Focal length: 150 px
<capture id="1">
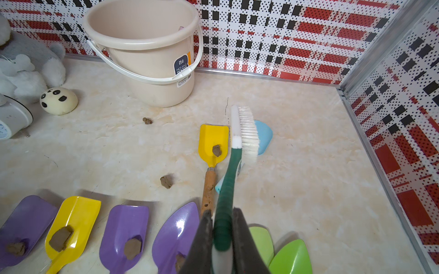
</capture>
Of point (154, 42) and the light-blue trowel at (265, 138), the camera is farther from the light-blue trowel at (265, 138).
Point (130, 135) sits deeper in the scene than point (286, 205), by 6.5 cm.
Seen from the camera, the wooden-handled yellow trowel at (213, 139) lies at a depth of 36.5 cm.
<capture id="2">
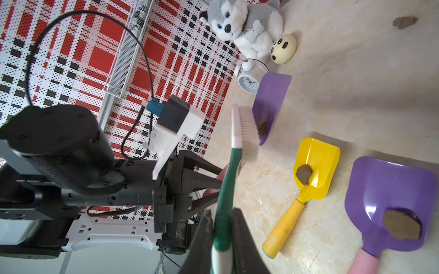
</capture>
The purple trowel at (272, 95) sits 20.4 cm from the camera.
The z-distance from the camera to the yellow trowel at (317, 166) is 25.4 cm.
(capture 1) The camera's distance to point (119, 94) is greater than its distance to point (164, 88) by 9.0 cm.
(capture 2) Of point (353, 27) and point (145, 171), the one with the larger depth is point (353, 27).
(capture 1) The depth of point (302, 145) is 38.7 cm.
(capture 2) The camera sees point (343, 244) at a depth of 20.5 cm.
